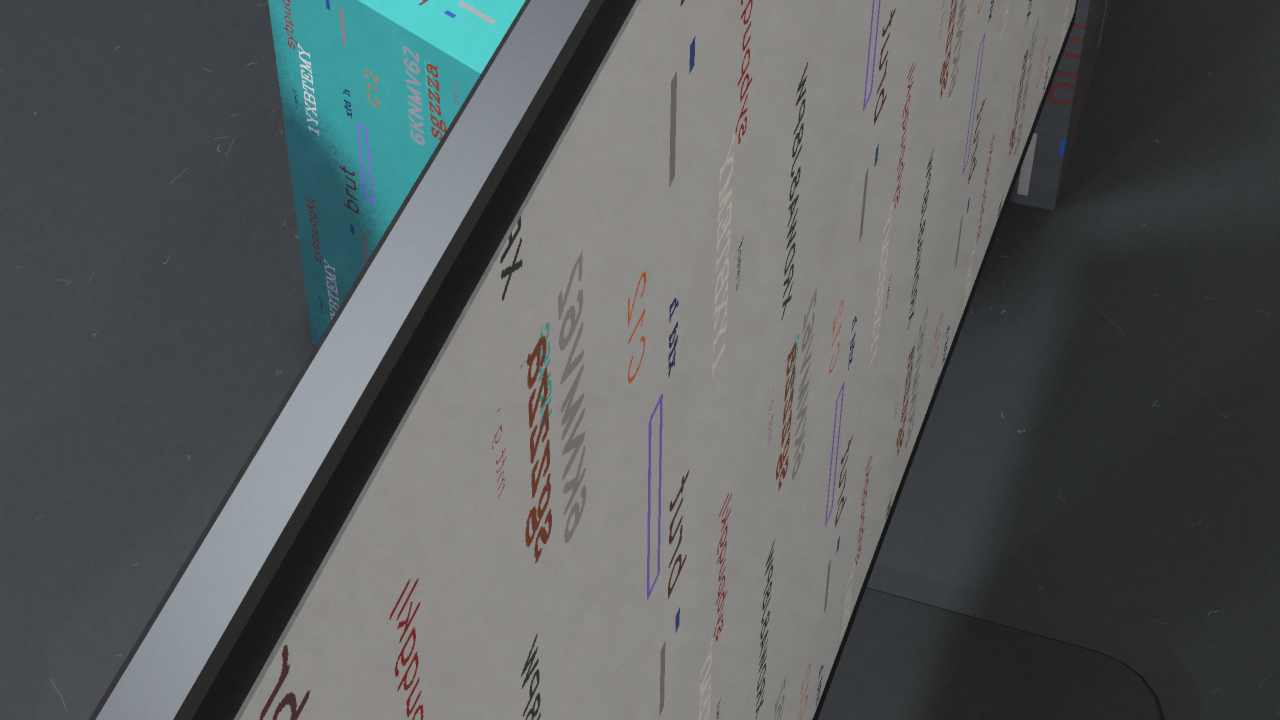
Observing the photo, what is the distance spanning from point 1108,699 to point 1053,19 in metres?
0.20

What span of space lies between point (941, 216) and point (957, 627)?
198 mm

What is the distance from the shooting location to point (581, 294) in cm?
29.4

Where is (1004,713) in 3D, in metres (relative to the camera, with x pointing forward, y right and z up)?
(0.731, 0.105, -0.102)

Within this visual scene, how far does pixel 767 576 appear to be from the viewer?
18.78 inches

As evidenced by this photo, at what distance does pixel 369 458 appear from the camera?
237 mm

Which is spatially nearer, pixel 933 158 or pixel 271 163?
pixel 933 158

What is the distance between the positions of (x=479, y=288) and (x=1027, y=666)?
513 mm

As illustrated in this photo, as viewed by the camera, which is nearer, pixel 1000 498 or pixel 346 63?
pixel 346 63

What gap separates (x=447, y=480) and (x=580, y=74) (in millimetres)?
47

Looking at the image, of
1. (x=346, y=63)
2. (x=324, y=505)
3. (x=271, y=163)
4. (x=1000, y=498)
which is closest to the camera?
(x=324, y=505)

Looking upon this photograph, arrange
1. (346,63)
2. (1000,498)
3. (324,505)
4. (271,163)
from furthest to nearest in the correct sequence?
(271,163) → (1000,498) → (346,63) → (324,505)

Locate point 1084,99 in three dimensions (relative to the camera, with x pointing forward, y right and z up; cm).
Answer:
(92.4, 16.2, 9.5)

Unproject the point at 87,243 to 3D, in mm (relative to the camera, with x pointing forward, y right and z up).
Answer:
(876, -191, 40)

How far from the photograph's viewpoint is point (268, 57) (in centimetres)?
94.4

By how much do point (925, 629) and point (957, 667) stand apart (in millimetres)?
16

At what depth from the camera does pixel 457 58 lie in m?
0.69

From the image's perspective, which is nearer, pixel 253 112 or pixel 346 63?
pixel 346 63

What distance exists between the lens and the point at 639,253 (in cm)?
31.6

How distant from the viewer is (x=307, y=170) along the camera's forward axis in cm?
77.8

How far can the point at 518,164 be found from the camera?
0.26 meters

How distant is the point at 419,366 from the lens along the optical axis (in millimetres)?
244

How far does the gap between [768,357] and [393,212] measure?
1.154ft
